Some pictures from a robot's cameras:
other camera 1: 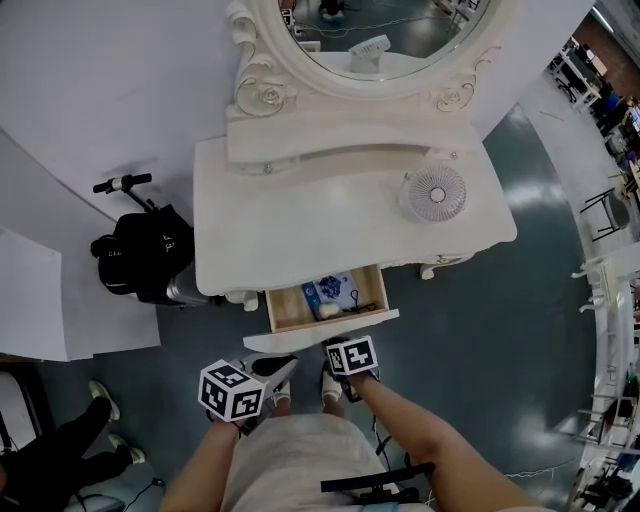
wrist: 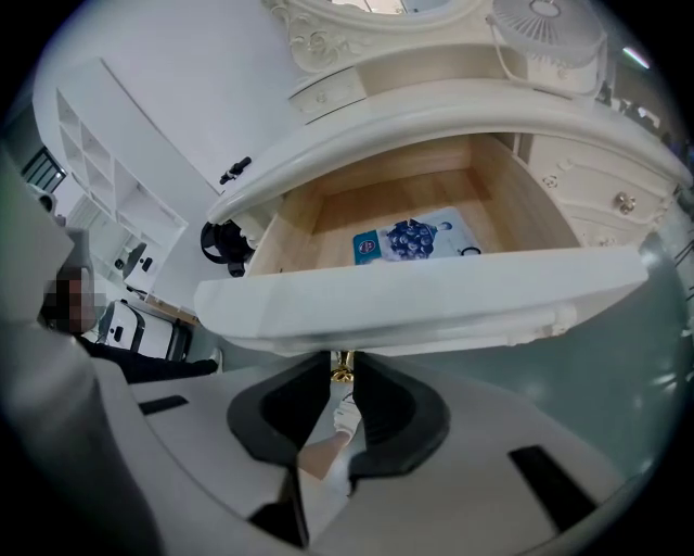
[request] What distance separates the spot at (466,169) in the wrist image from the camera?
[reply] 22 centimetres
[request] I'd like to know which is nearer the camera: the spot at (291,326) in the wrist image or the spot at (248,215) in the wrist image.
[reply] the spot at (291,326) in the wrist image
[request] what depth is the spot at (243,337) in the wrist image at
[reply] 10 centimetres
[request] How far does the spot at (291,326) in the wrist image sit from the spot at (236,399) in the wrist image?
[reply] 5 centimetres
